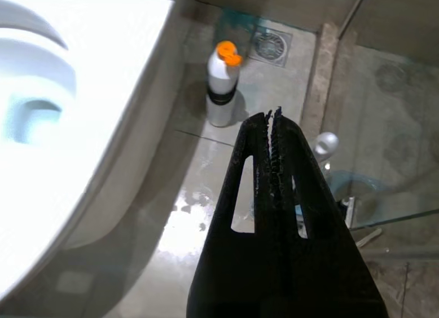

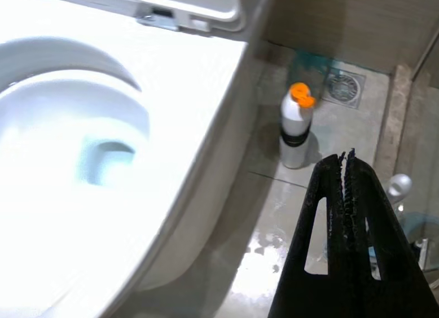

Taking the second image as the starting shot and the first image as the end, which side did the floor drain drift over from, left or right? right
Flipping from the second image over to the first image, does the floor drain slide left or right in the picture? left
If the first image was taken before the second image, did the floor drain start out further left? yes
